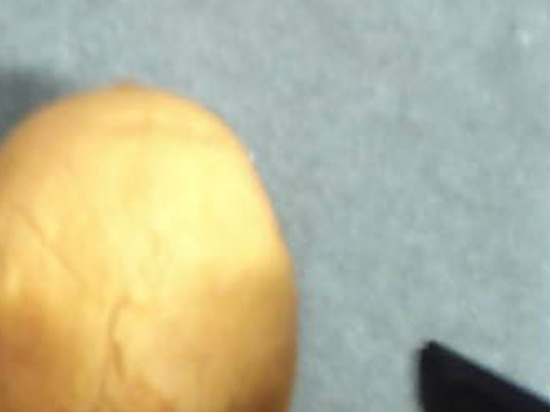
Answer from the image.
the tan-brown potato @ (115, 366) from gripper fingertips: 0.038 m.
